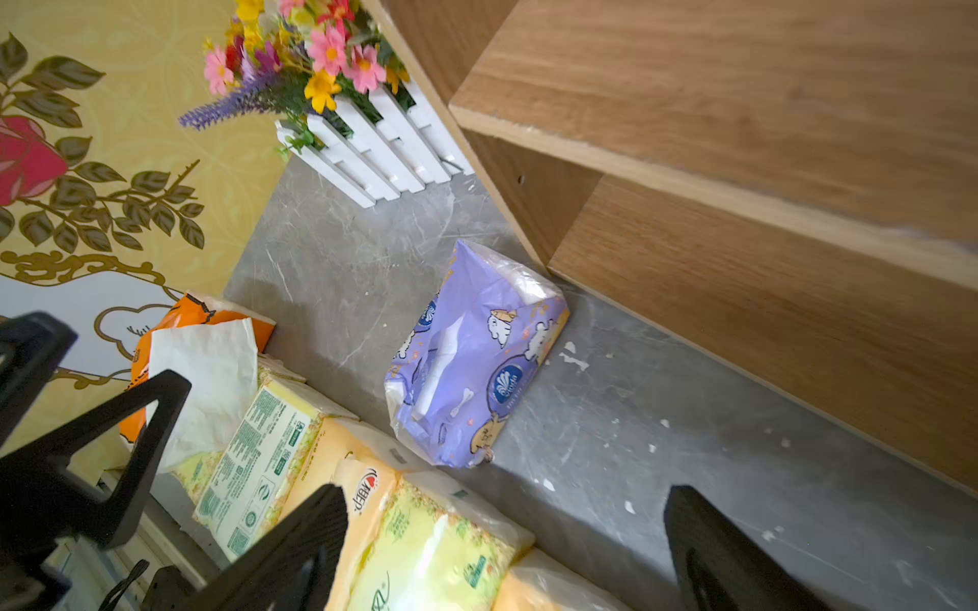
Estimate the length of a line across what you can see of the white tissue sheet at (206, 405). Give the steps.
Physical size ≈ 11.3 cm
Edge pixels: (199, 325), (211, 451)
Size in pixels = sqrt((211 - 199)^2 + (451 - 325)^2) = 127 px
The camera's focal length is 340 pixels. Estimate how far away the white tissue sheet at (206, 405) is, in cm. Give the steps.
Depth = focal length * physical size / size in pixels = 340 * 11.3 / 127 = 30.3 cm
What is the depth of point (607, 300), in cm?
25.9
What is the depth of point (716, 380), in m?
0.23
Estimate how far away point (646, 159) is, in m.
0.11
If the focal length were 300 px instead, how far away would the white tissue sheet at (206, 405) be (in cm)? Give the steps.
Depth = focal length * physical size / size in pixels = 300 * 11.3 / 127 = 26.7 cm
